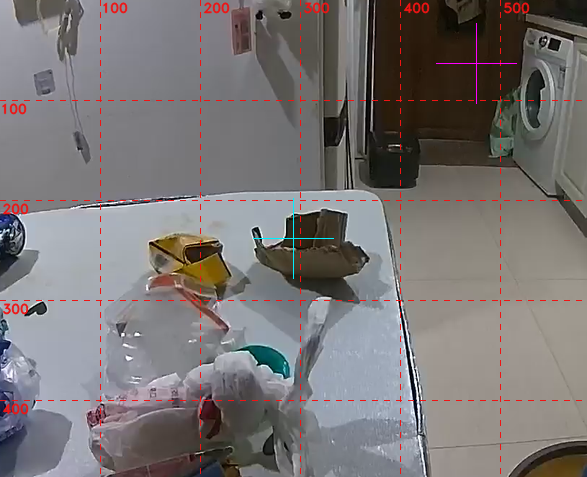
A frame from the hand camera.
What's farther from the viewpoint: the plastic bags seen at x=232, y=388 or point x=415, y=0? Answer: point x=415, y=0
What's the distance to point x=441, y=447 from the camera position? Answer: 1195 millimetres
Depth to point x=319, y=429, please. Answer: 341 millimetres
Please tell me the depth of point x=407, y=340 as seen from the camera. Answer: 419 millimetres
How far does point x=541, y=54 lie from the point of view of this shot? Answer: 2467 millimetres
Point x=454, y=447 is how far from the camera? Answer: 1190 millimetres
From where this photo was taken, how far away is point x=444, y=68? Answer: 3051 millimetres
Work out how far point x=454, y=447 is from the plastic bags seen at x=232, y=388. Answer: 1060 millimetres
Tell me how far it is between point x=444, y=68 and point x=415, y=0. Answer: 464 millimetres
